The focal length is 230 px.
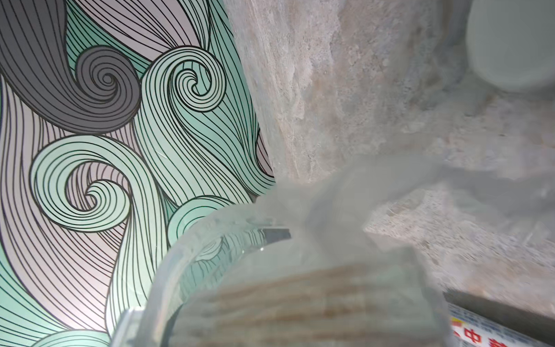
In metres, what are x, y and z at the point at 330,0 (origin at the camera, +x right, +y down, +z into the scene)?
(0.043, -0.129, 0.193)

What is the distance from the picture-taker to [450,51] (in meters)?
0.13

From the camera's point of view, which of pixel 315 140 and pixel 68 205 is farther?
pixel 68 205

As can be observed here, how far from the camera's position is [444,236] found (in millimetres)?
161

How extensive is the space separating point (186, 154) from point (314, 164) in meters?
0.29

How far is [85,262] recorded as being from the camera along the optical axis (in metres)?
0.43

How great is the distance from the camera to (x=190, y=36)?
0.45m

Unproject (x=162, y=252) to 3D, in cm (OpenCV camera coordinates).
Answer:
(-24.6, 15.8, 48.5)

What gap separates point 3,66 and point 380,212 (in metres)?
0.57

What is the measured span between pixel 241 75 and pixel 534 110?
1.520ft

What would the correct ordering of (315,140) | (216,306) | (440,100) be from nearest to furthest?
(216,306) < (440,100) < (315,140)

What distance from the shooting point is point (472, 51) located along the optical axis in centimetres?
11.8

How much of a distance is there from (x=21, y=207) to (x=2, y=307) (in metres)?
0.17

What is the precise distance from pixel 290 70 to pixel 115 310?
1.804 ft

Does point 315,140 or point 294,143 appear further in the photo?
point 294,143

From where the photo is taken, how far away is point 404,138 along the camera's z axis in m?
0.17

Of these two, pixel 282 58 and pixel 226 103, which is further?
pixel 226 103

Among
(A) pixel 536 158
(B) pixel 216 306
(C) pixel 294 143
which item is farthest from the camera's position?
(C) pixel 294 143

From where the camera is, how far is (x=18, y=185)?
379mm

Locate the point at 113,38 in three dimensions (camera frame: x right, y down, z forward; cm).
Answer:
(-28.5, -21.8, 40.4)

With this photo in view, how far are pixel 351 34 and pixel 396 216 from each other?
141 millimetres

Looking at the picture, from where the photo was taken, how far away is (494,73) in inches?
4.43

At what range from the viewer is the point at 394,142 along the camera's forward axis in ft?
0.58
